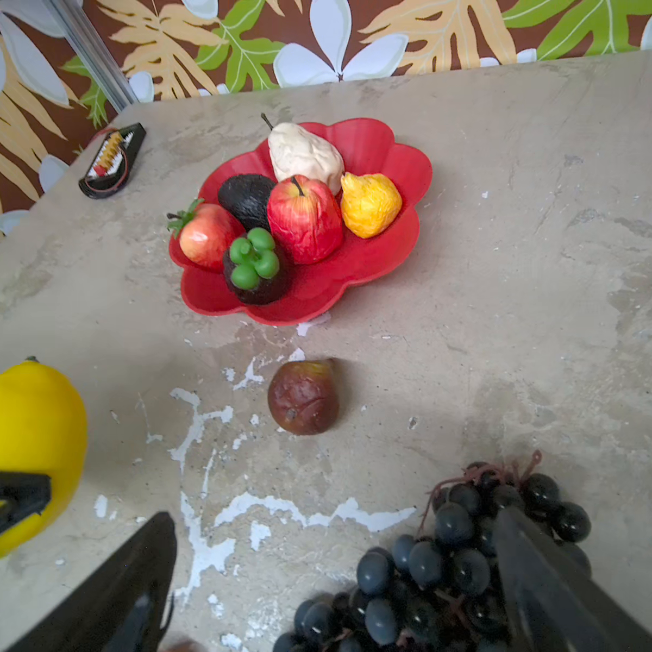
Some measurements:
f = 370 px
With +z pointing forward from the camera, does the dark avocado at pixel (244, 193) have the greater z coordinate compared with the dark round fruit at pixel (570, 521)?
A: yes
B: no
=> A
If a caption for this image read 'the dark round fruit at pixel (570, 521) is on the left, the brown fruit at pixel (302, 390) is on the right', would the caption contain an error?
A: yes
B: no
=> A
Which vertical edge of the frame is not the closest one to the dark round fruit at pixel (570, 521), right or left?
A: right
B: left
=> B
Does the dark round fruit at pixel (570, 521) fail to be farther from the camera than the dark avocado?
A: no
B: yes
=> B
Does nudging the small yellow fruit at pixel (371, 205) on its right side, as the camera sees it, move it closer or farther, relative to the dark avocado?
A: closer
B: farther
=> A
